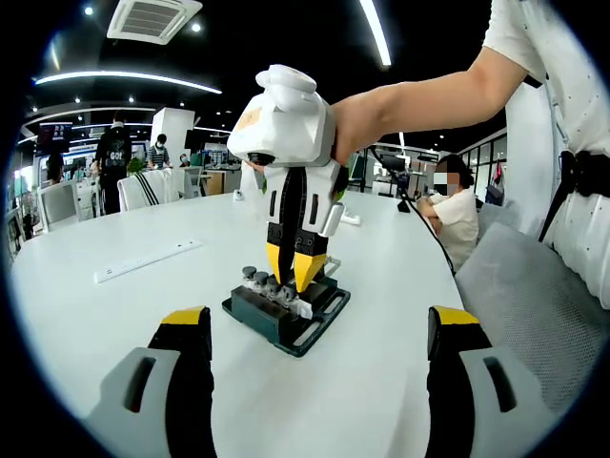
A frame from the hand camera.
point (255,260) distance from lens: 40.7 centimeters
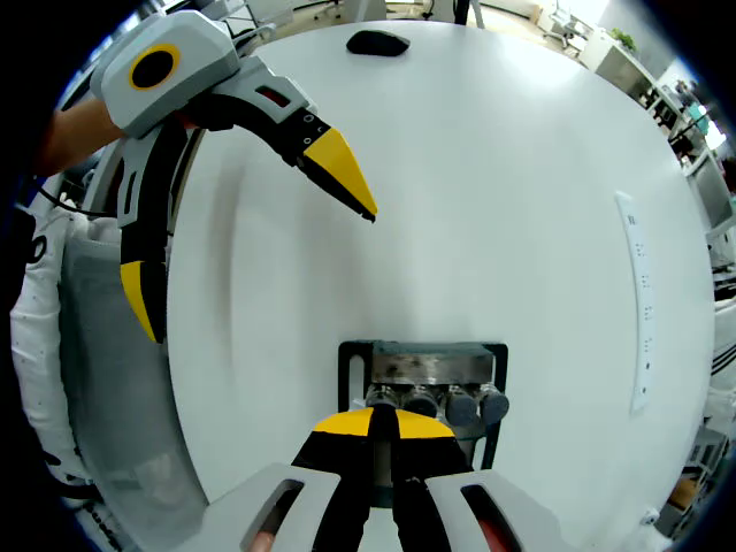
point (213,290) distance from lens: 20.5 centimeters
